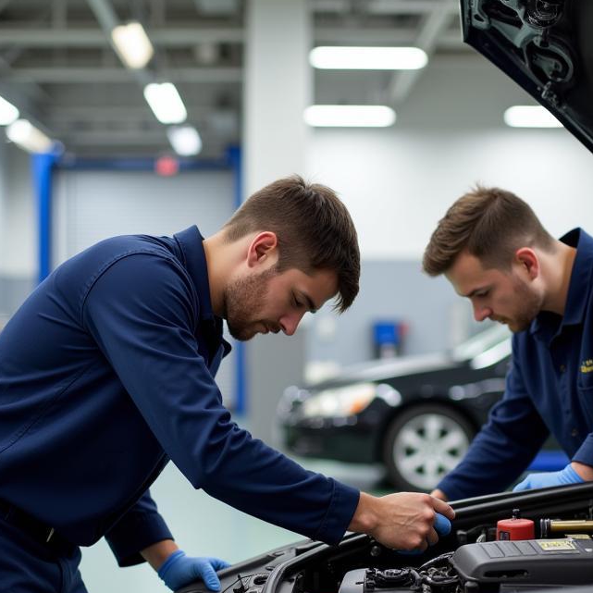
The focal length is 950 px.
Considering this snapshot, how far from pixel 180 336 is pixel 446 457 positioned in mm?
4801

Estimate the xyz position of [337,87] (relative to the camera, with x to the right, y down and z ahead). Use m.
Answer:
(0.59, -3.02, 14.01)

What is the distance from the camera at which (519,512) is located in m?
1.70

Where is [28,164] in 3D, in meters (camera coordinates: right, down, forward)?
(-4.43, -2.17, 15.97)

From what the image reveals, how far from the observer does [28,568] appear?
1535mm

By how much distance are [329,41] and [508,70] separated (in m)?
9.80

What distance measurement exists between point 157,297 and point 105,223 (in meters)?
14.3

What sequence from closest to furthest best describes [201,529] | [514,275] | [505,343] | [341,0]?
[514,275] < [201,529] < [505,343] < [341,0]

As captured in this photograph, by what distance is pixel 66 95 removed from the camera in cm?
1543

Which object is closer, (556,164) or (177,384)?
(177,384)

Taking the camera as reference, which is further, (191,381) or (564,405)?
(564,405)

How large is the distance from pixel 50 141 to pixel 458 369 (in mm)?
9552

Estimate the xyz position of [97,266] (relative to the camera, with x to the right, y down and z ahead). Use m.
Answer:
(-0.32, -0.05, 1.53)

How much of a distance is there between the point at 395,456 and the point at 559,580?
478 centimetres

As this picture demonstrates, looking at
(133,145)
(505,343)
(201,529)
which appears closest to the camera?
(201,529)

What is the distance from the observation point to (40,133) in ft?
43.9

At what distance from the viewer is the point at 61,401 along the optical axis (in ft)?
5.05

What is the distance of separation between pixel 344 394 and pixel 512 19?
15.5 ft

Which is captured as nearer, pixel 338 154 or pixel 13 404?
pixel 13 404

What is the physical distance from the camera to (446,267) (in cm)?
235

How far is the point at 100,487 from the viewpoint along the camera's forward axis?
5.08 ft

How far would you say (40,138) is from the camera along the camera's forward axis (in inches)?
529

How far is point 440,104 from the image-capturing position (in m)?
13.6
